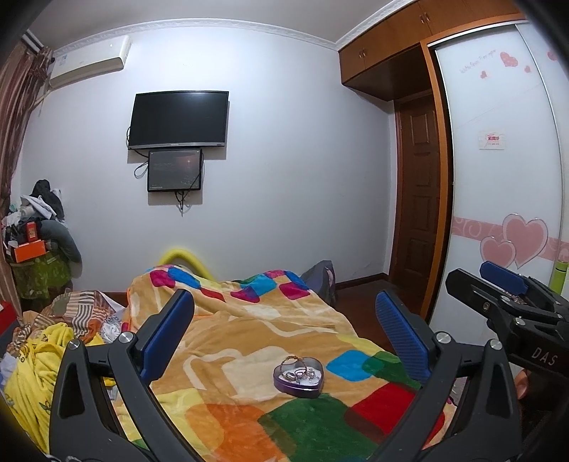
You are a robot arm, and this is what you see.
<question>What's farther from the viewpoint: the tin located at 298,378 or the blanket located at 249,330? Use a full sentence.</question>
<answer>Between the tin located at 298,378 and the blanket located at 249,330, the one lying at greater depth is the blanket.</answer>
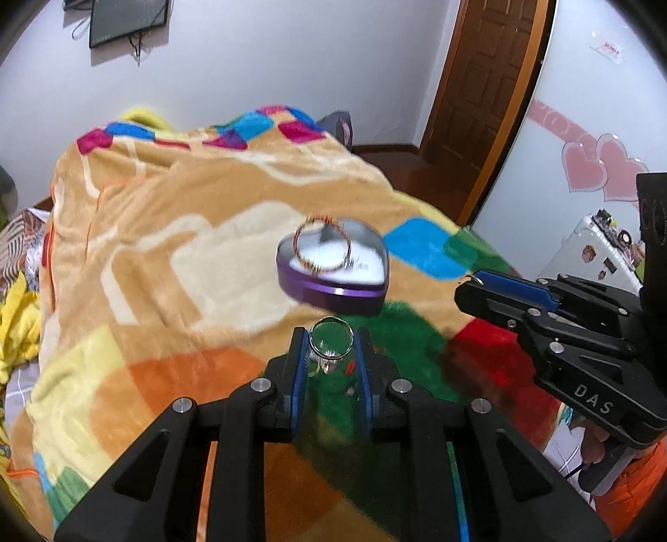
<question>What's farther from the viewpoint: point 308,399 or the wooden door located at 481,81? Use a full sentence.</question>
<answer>Between point 308,399 and the wooden door located at 481,81, the one lying at greater depth is the wooden door located at 481,81.</answer>
